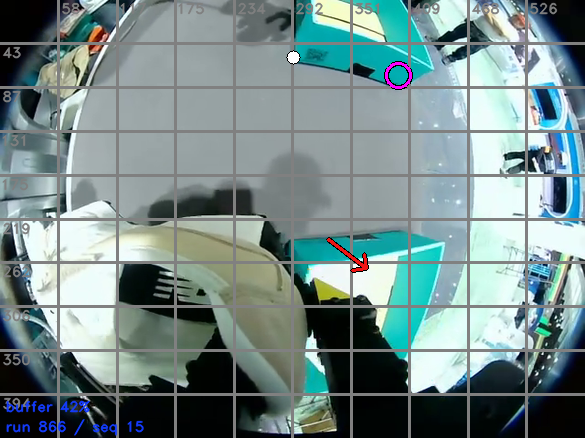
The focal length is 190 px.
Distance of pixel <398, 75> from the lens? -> 0.338m
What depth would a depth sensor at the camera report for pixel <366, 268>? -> 0.424m
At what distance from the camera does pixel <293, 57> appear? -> 0.341m
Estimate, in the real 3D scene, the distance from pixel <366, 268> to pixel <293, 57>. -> 0.524m
